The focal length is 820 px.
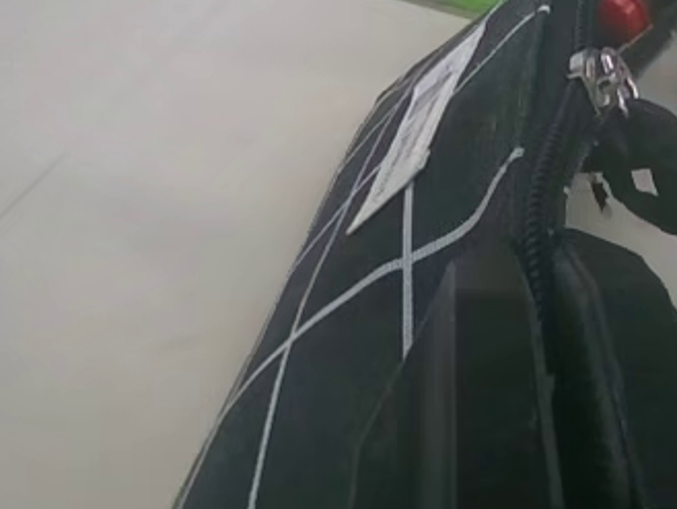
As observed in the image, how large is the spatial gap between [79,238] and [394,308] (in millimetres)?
186

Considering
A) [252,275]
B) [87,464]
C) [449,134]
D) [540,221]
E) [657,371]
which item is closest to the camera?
[657,371]

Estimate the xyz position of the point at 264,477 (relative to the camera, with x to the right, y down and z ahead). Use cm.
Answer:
(-1.1, 3.6, 13.7)

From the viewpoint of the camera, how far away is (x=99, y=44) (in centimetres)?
41.5

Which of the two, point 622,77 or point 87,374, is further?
point 87,374

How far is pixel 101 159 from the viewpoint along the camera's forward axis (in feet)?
1.07

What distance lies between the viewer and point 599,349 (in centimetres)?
6.7

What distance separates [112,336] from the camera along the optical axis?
0.805 feet

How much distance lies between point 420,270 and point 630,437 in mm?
69

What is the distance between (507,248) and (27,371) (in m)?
0.19

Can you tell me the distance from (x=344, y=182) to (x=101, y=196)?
0.377 ft

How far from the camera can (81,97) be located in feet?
1.23

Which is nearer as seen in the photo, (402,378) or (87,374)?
(402,378)

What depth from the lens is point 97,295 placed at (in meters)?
0.26

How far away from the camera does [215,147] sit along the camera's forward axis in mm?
310

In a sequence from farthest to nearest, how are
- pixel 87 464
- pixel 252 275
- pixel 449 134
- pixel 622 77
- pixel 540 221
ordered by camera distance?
pixel 252 275
pixel 87 464
pixel 449 134
pixel 622 77
pixel 540 221

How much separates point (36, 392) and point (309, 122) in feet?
0.43

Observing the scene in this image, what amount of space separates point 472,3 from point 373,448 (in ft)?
0.96

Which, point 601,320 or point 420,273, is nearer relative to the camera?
point 601,320

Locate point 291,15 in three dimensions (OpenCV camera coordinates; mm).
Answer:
(-21, -111, 383)

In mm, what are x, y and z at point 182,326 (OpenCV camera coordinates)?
(-43, 20, 240)

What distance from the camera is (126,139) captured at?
0.33m

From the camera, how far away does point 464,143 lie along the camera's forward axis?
138 millimetres
